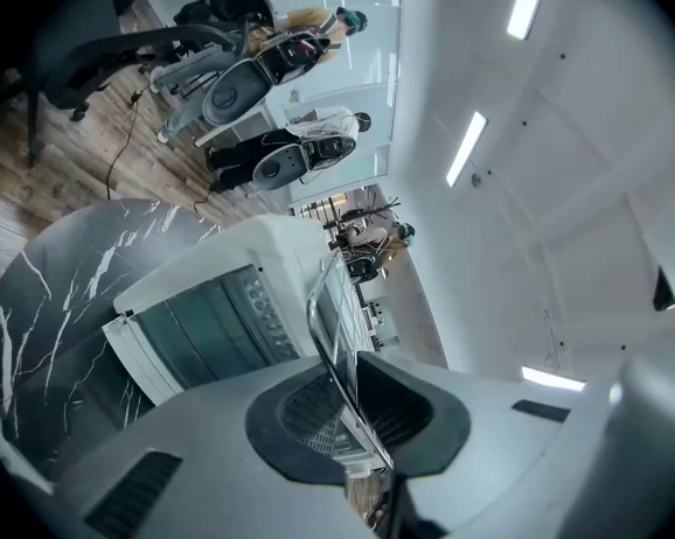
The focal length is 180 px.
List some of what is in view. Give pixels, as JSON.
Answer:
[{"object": "oven", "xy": [208, 322]}, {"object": "rack", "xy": [325, 310]}]

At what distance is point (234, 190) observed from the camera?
6.038 ft

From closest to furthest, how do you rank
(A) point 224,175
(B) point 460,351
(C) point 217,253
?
(C) point 217,253, (A) point 224,175, (B) point 460,351

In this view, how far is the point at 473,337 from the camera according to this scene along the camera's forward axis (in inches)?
109.58

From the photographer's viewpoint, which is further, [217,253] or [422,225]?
[422,225]

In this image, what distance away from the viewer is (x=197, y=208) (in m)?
1.279

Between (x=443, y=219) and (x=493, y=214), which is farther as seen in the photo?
(x=443, y=219)

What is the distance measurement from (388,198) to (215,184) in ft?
10.986

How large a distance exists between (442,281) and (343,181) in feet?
9.758

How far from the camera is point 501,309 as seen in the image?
8.111 ft

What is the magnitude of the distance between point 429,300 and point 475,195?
7.098 feet

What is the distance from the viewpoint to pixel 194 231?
0.334m

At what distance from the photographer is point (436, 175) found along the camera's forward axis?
3.078 meters

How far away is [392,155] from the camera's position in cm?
313.8

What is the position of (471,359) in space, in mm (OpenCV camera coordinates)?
(2599, 1808, 2691)

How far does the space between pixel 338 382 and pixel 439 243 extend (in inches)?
153.64

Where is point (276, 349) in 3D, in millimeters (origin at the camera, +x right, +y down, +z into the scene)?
(-158, 203, 419)

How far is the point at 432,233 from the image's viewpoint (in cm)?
338.6
